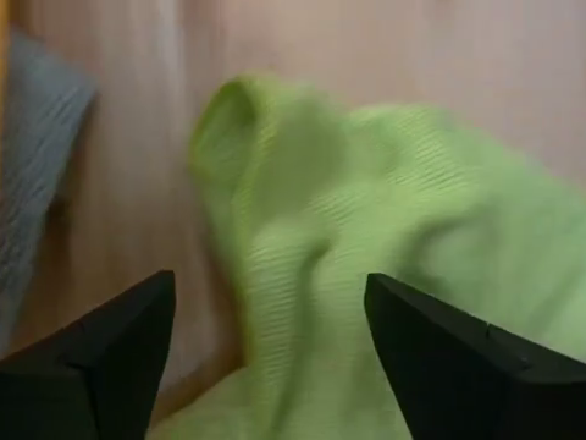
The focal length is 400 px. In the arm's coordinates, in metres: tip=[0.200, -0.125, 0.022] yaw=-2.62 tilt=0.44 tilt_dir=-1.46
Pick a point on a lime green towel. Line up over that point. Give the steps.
Lime green towel: at (374, 190)
Going straight down, the gripper lands at: (267, 287)
Gap right in the image ≈ 0.036 m
Gap up in the image ≈ 0.031 m
Image right, in the arm's axes = (cos(yaw), sin(yaw)) = (cos(-2.62), sin(-2.62)) = (-0.867, -0.498)
Image up, in the arm's axes = (-sin(yaw), cos(yaw)) = (0.498, -0.867)
Move = gap right × image right + gap up × image up = 0.036 × (-0.867, -0.498) + 0.031 × (0.498, -0.867) = (-0.016, -0.045) m
New position = tip + move = (0.200, -0.125) + (-0.016, -0.045) = (0.184, -0.170) m
Distance to move = √((-0.016)² + (-0.045)²) = 0.048 m
Lined up to begin with (within 0.02 m)? 0.048 ≥ 0.02, so no
